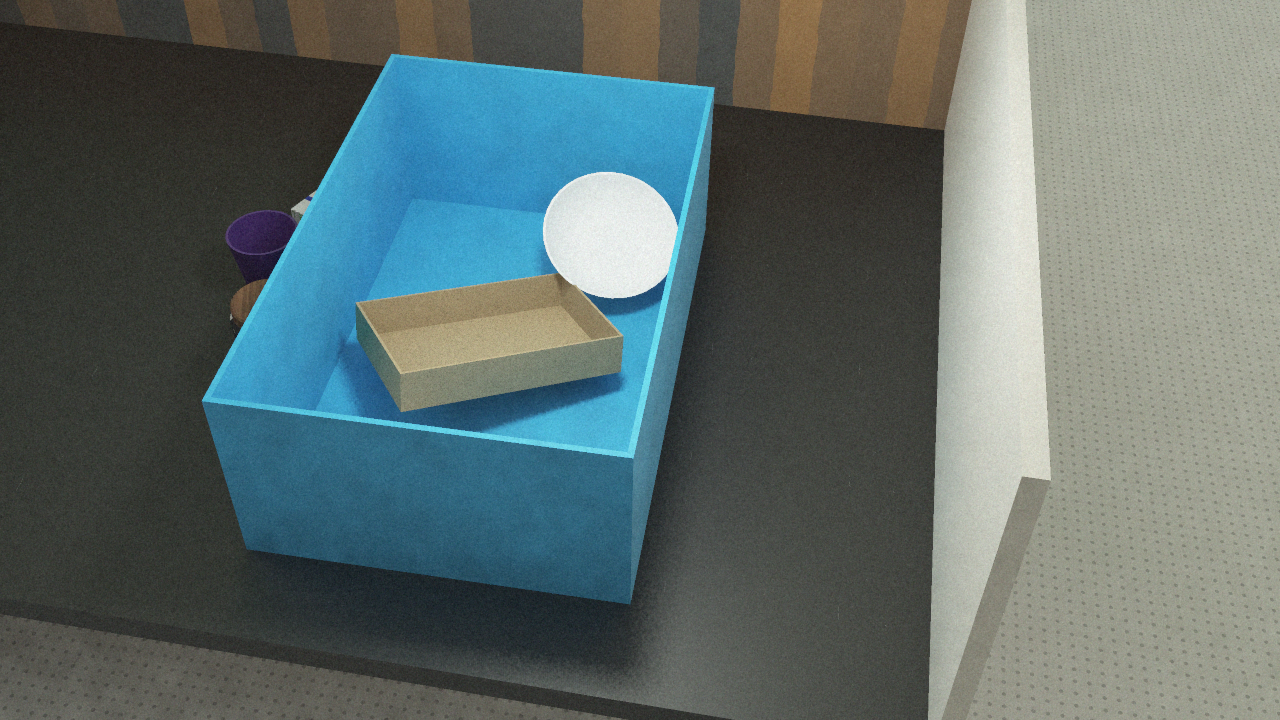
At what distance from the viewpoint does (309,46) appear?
2035mm

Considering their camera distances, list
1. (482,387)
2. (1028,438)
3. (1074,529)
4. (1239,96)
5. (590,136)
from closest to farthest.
(1028,438)
(482,387)
(590,136)
(1074,529)
(1239,96)

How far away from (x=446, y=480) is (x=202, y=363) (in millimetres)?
475

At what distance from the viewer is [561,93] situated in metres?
1.647

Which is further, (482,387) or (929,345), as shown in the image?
(929,345)

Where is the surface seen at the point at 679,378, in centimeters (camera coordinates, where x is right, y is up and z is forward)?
(4.6, -2.2, 157.1)

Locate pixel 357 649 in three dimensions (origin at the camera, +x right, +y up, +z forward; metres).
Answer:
(-0.273, -0.280, 1.300)

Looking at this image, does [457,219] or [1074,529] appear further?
[1074,529]

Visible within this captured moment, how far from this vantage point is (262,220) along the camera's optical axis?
65.18 inches

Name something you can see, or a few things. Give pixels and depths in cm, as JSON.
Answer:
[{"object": "cup", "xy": [259, 239], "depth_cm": 166.8}, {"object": "bowl", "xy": [610, 234], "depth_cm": 166.9}]

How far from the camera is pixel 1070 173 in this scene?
2962 millimetres

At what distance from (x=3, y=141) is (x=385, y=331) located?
732 mm

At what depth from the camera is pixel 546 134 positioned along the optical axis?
1693 mm

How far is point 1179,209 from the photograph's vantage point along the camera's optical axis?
2.877 meters

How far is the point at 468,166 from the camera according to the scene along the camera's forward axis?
1.748 meters

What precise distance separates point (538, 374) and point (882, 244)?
1.761 feet

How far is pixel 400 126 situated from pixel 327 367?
35.0 centimetres

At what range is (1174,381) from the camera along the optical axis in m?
2.504
